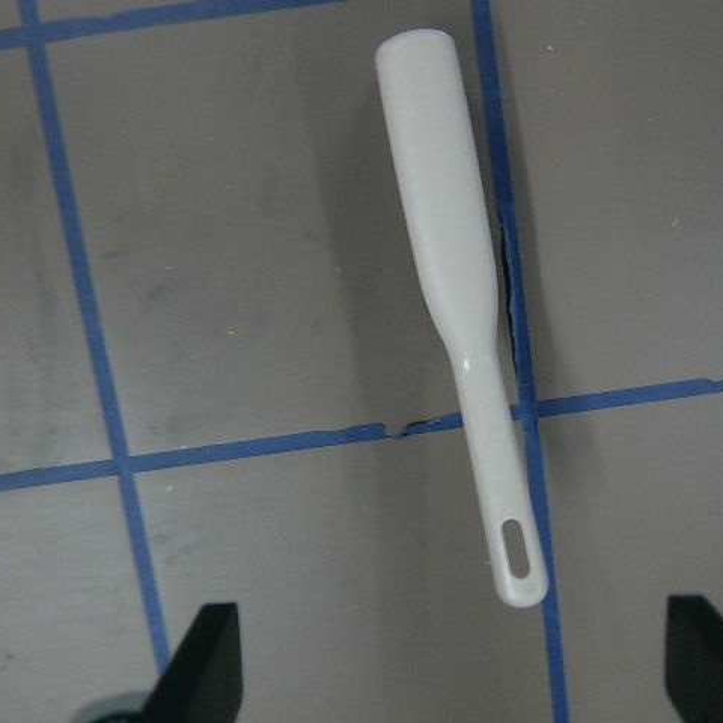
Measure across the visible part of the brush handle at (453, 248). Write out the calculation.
Physical span: about 27.1 cm
Edges: (410, 33), (525, 606)
Span in the image = sqrt((525 - 410)^2 + (606 - 33)^2) = 584 px
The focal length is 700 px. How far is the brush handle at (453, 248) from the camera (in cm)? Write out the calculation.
Depth = focal length * physical span / span in the image = 700 * 27.1 / 584 = 32.5 cm
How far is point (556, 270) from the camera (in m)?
0.39
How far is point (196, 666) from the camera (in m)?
0.12
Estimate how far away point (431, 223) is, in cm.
33.5
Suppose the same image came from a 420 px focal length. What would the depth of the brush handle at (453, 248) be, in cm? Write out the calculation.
Depth = focal length * physical span / span in the image = 420 * 27.1 / 584 = 19.5 cm
